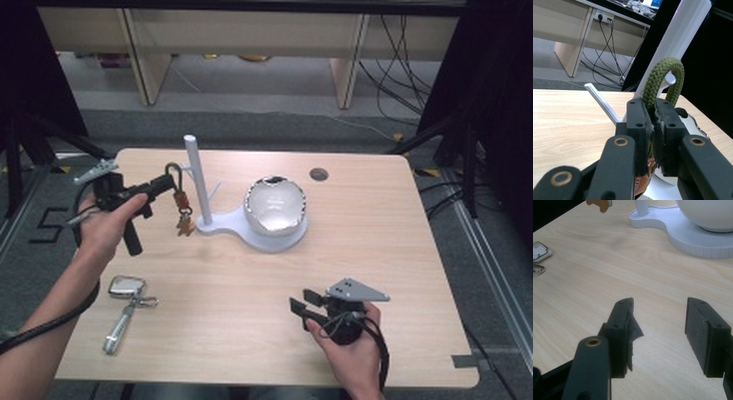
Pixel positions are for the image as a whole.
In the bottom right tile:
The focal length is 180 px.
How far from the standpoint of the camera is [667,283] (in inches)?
8.63

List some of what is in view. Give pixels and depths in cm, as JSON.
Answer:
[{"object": "fob", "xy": [536, 250], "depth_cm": 35.8}]

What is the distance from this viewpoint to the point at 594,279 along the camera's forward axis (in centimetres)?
26.7

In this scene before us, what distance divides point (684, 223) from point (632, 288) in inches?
5.30

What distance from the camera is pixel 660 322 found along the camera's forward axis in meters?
0.186

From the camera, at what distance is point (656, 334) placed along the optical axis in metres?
0.178

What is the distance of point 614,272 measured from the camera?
26.4 centimetres

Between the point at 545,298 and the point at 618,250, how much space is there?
0.135 meters

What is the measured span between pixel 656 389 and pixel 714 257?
17.0cm

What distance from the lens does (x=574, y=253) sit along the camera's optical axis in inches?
13.19

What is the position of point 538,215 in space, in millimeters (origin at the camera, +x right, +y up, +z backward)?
(-250, 224, -492)

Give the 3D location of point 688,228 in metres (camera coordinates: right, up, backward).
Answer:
(0.081, 0.104, -0.259)

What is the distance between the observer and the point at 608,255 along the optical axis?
11.80 inches

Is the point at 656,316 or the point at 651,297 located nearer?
the point at 656,316

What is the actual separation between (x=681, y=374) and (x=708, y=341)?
3.38 inches

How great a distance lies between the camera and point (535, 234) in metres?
0.456

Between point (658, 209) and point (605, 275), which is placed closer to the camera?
point (605, 275)
